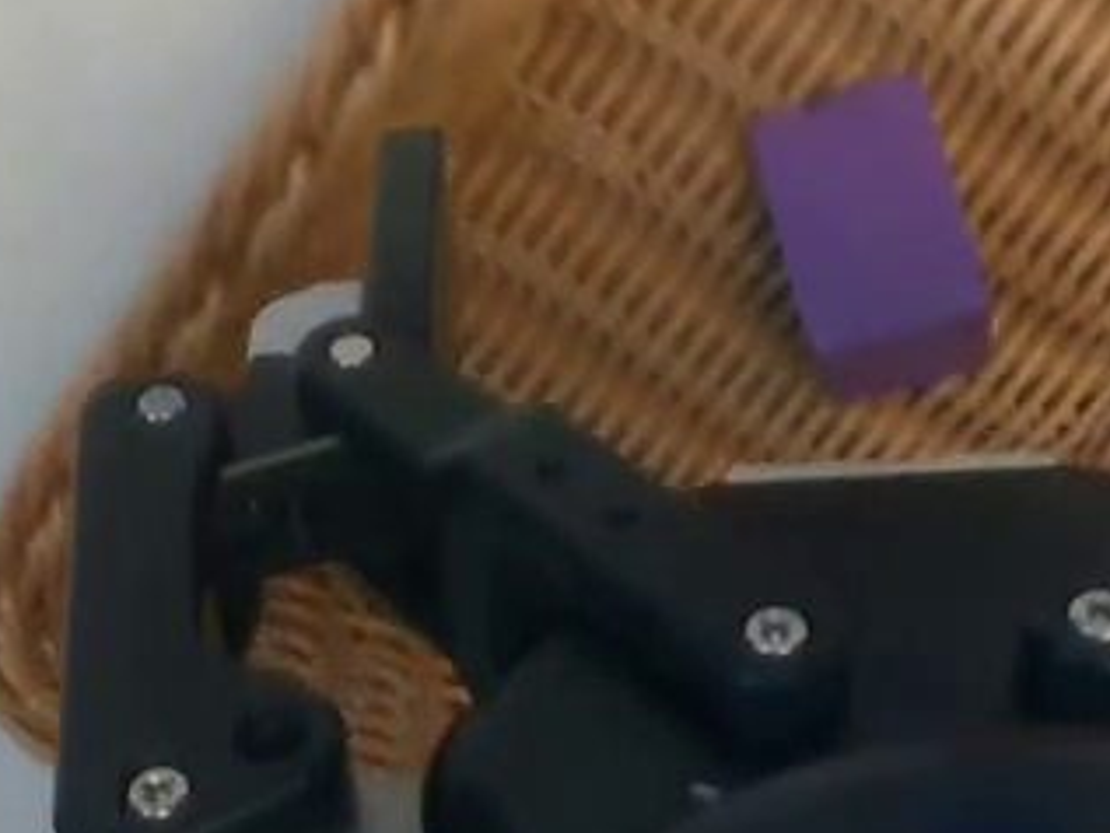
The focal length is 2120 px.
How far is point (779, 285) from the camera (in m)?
0.379
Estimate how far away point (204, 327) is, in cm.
32.8
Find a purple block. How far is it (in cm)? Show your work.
Position in the image: (852, 169)
Opposite edges: (831, 97), (920, 385)
Apparent size = √((920 - 831)² + (385 - 97)²) = 301 px
True size ≈ 5.3 cm
Depth = focal length · true size / apparent size = 2120 · 5.3 / 301 = 37.3 cm
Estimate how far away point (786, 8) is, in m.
0.353
